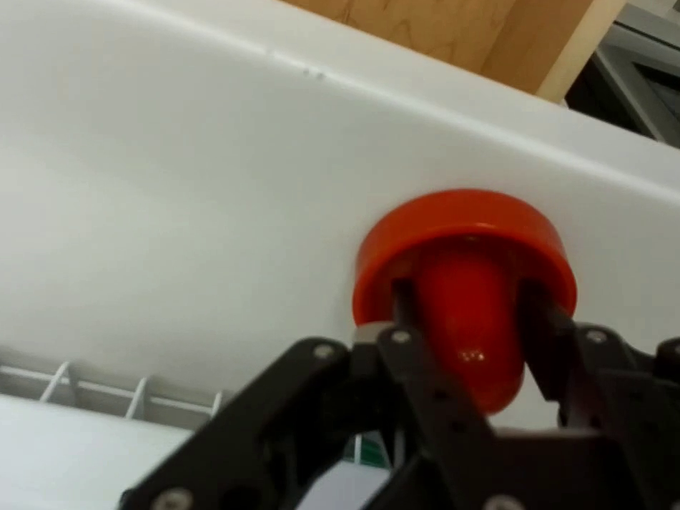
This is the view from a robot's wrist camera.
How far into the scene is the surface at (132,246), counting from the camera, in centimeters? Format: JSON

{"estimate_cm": 20.9}

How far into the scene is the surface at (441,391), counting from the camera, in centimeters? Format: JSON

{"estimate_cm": 9.7}

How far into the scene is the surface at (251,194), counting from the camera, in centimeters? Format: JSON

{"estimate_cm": 18.5}

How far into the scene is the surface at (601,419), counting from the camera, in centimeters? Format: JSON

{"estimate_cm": 9.2}

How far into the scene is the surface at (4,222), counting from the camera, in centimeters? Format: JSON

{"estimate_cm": 20.7}

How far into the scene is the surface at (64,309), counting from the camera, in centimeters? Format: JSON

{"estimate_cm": 24.2}

